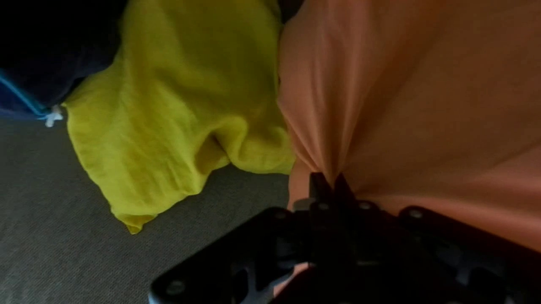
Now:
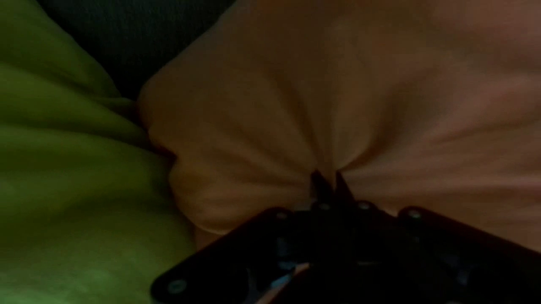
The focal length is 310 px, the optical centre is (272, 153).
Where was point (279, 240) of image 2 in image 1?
on the gripper
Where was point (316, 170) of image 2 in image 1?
moved
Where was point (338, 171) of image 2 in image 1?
moved
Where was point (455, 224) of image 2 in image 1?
on the gripper
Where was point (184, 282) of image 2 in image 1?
on the gripper
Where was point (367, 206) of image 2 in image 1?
on the gripper
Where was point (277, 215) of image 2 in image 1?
on the gripper
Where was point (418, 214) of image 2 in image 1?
on the gripper
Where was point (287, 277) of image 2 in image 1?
on the gripper
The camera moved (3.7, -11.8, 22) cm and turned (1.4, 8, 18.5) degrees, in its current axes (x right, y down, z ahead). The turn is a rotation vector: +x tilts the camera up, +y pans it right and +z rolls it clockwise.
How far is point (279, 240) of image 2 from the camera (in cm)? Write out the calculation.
Match in image 1: it moves with the camera, so can't triangulate
Estimated depth ≈ 11.4 cm
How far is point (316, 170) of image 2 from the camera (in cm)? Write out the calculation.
Match in image 1: it moved, so can't triangulate
Estimated depth ≈ 17.0 cm
